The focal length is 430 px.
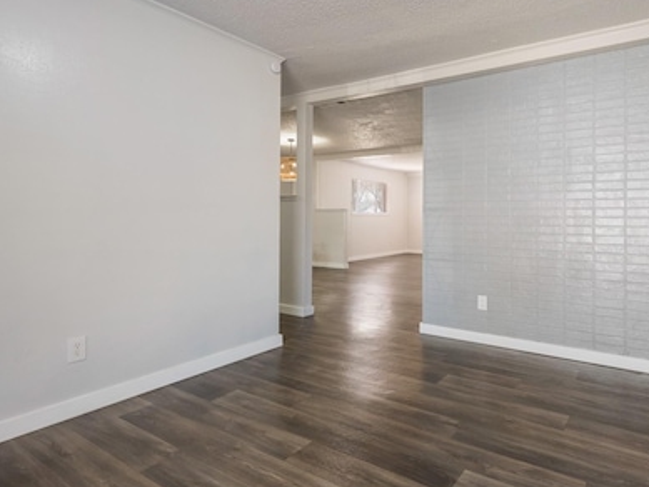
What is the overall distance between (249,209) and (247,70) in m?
1.07

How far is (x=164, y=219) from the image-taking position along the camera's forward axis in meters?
2.89

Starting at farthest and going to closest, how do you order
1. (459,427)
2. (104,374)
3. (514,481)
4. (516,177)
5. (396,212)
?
(396,212)
(516,177)
(104,374)
(459,427)
(514,481)

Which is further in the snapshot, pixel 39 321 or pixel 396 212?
pixel 396 212

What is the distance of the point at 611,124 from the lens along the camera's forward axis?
9.38 feet

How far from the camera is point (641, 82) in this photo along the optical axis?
107 inches

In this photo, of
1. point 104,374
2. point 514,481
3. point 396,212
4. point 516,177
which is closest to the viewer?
point 514,481

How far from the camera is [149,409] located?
8.62 ft

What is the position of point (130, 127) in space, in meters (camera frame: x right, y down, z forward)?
(-1.15, -0.72, 2.68)

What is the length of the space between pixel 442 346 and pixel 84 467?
2545 millimetres

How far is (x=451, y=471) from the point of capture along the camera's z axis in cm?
188

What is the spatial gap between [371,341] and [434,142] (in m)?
1.87

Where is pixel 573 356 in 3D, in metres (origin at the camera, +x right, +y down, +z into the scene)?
(1.89, 0.84, 3.14)

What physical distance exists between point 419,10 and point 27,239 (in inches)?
101

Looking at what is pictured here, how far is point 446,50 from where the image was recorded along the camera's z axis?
3.22 metres

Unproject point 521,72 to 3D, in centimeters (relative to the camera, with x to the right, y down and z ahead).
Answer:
(161, -140, 325)

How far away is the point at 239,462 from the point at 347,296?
3995mm

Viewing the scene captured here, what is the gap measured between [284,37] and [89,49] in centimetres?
126

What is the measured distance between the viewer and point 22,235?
232cm

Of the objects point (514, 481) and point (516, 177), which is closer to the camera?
point (514, 481)

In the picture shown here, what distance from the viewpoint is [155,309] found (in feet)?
9.46

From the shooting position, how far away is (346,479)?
187 centimetres

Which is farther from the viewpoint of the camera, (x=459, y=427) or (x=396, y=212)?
(x=396, y=212)
